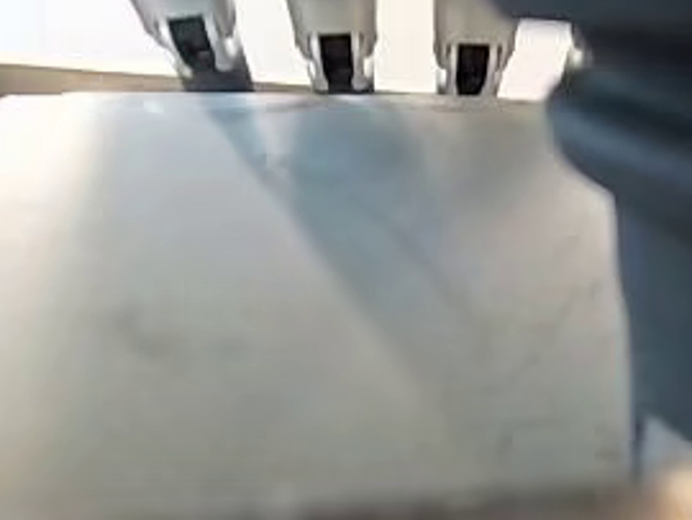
Input: Give an estimate of the distance between the white cup seen at (x=290, y=303) and pixel (x=78, y=511). Report lengths in centimetres. Leave out the unit.
Output: 3.6
Input: What distance is there between pixel (x=672, y=55) and pixel (x=534, y=239)? Report lengths in centimetres. Leave out the unit.
Output: 4.3
Input: Distance of the white cup seen at (x=290, y=303) from the lens? Report lengths in centimetres. Leave out the unit.
Output: 9.0
Input: Quick one: depth of pixel (x=659, y=98)? Report lengths in centimetres. Leave out the unit.
Output: 5.9
Input: Report the depth value at pixel (x=347, y=306). Report lengths in centimetres. Leave out the unit.
Output: 9.0
Input: What's the length of the vector from pixel (x=659, y=98) to pixel (x=416, y=503)? Report lengths in centimetres. Leave out the unit.
Output: 5.0
